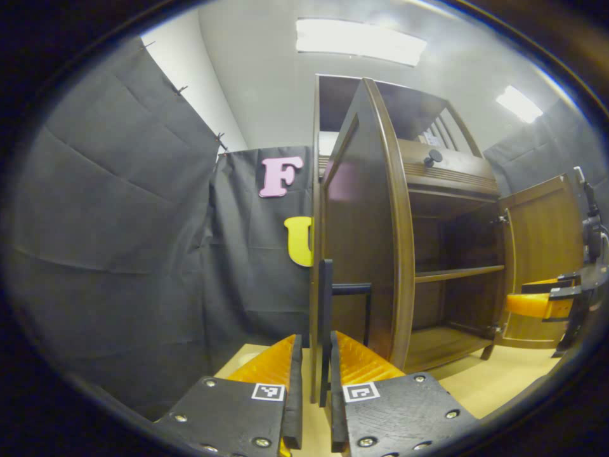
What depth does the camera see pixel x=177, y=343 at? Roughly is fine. 60 cm.
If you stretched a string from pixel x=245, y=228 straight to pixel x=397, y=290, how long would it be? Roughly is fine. 83 cm.
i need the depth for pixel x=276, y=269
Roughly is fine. 82 cm.
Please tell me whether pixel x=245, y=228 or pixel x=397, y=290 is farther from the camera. Pixel x=245, y=228.
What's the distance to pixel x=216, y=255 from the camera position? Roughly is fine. 82 cm.
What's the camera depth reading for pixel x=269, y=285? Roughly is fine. 80 cm.
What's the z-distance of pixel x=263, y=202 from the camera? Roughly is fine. 88 cm.
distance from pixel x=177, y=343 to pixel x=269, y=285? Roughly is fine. 53 cm.
